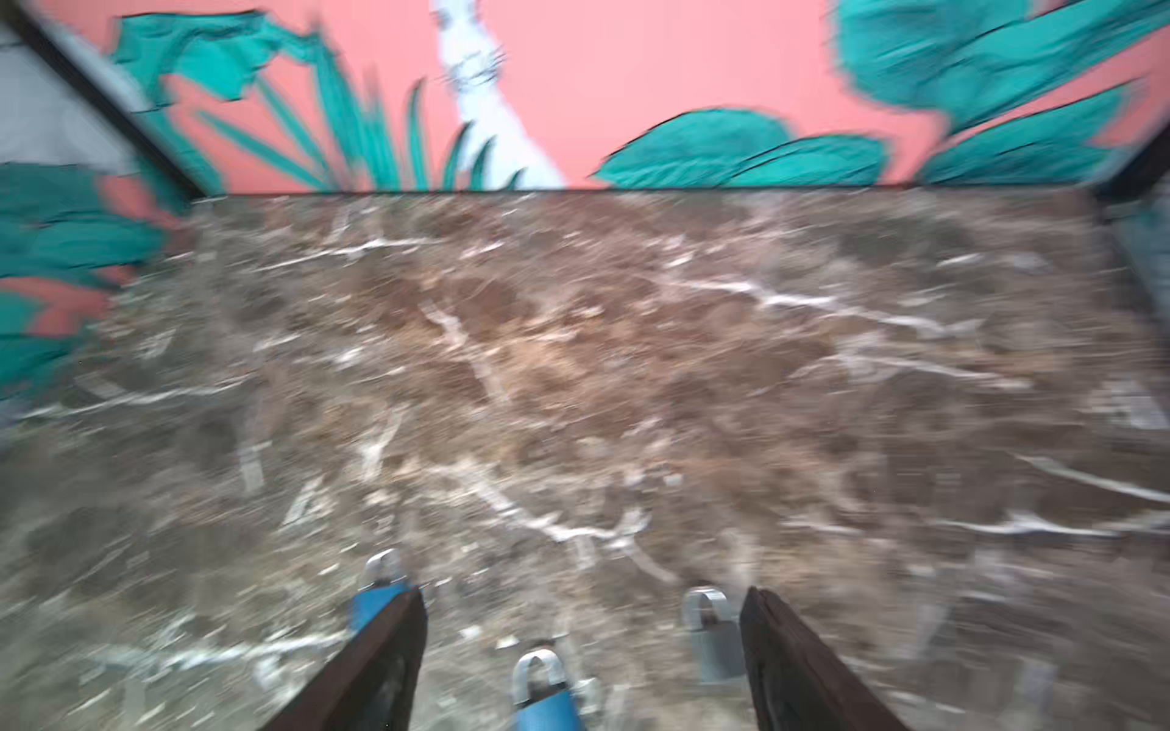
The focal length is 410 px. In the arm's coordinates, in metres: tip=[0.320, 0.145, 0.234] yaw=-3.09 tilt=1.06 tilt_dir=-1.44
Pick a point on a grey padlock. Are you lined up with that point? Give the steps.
Grey padlock: pixel (711, 632)
Going straight down, the gripper lands at: (620, 651)
Gap right in the image ≈ 0.060 m
Gap up in the image ≈ 0.009 m
Image right, in the arm's axes = (cos(yaw), sin(yaw)) = (cos(-3.09), sin(-3.09)) = (-0.999, -0.052)
Image up, in the arm's axes = (-sin(yaw), cos(yaw)) = (0.052, -0.999)
Move = gap right × image right + gap up × image up = 0.060 × (-0.999, -0.052) + 0.009 × (0.052, -0.999) = (-0.059, -0.012) m
New position = tip + move = (0.320, 0.145) + (-0.059, -0.012) = (0.261, 0.133) m
Distance to move = √((-0.059)² + (-0.012)²) = 0.060 m
Lined up (within 0.02 m)? 0.060 ≥ 0.02, so no
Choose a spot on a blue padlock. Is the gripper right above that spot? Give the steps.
Blue padlock: pixel (543, 695)
Going straight down, the gripper lands at: (620, 651)
Gap right in the image ≈ -0.052 m
Gap up in the image ≈ -0.022 m
Image right, in the arm's axes = (cos(yaw), sin(yaw)) = (cos(-3.09), sin(-3.09)) = (-0.999, -0.052)
Image up, in the arm's axes = (-sin(yaw), cos(yaw)) = (0.052, -0.999)
Move = gap right × image right + gap up × image up = -0.052 × (-0.999, -0.052) + (-0.022) × (0.052, -0.999) = (0.051, 0.025) m
New position = tip + move = (0.320, 0.145) + (0.051, 0.025) = (0.371, 0.170) m
Distance to move = √(0.051² + 0.025²) = 0.057 m
Lined up (within 0.02 m)? 0.057 ≥ 0.02, so no
